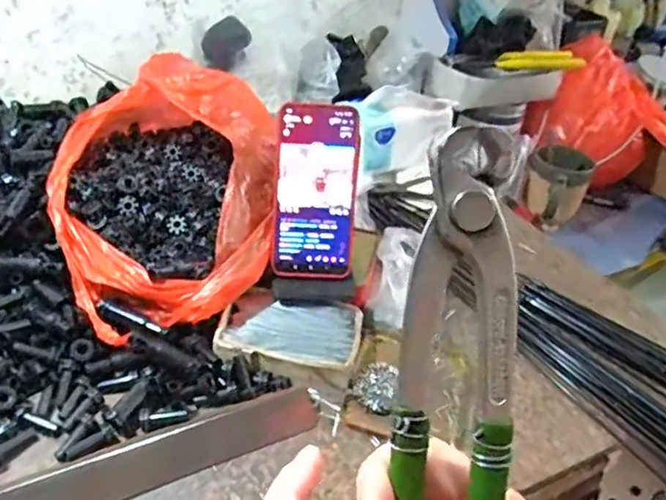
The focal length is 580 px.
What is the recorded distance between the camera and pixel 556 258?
0.755 meters

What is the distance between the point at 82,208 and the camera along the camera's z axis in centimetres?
53.8

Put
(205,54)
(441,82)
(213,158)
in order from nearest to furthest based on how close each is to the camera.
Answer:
(213,158)
(205,54)
(441,82)

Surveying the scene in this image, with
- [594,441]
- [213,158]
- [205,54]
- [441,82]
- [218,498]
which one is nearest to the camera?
[218,498]

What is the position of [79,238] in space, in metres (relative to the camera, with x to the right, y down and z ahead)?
(-0.232, -0.010, 0.516)

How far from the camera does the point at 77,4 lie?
0.713 m

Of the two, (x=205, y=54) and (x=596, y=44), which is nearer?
(x=205, y=54)

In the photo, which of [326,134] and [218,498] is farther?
[326,134]

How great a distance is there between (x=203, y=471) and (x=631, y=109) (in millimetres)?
831

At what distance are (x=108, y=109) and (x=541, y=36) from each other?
0.740 meters

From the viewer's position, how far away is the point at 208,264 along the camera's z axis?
0.526 meters

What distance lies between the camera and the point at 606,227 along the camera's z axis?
975 millimetres

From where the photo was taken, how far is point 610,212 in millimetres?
992

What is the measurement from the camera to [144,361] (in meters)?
0.501

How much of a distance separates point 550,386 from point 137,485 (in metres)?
0.385

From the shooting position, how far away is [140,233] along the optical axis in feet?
1.793

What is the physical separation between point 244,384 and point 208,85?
309 mm

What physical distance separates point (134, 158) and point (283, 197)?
17.5 centimetres

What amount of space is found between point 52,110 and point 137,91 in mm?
213

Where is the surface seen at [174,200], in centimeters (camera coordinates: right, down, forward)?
(-15.7, -4.9, 56.5)

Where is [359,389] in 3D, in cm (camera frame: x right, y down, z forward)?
(2.3, 12.4, 52.3)

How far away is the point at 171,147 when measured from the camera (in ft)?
2.114
